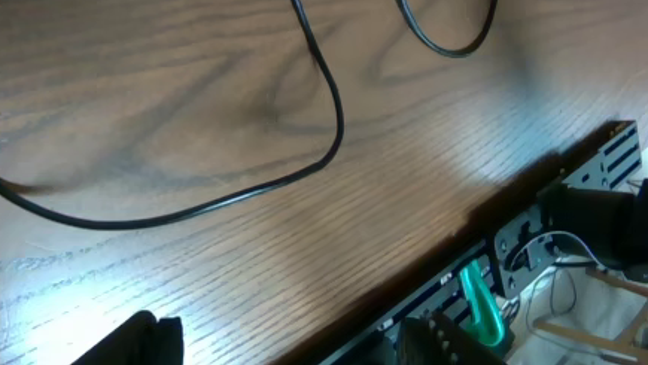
Find the distance between point (148, 286) and the camera. Roughly is fine.
roughly 27cm

Give me the range from the camera to point (612, 170). Roughly is fine.
roughly 55cm

Estimate the distance that separates point (179, 57) and point (148, 286). Roughly is fine.
roughly 13cm

Give me the depth of point (557, 315). Roughly is fine.
roughly 216cm

Point (130, 14) and point (612, 170): distance? Roughly is fine.
roughly 52cm

Point (51, 268) is how far from point (557, 315)? Roughly is fine.
roughly 229cm

From where this photo was taken, how far away is point (179, 57)? Roughly is fine.
roughly 27cm

If I'm looking through this camera, how far away is point (130, 14)? Roughly is fine.
roughly 25cm

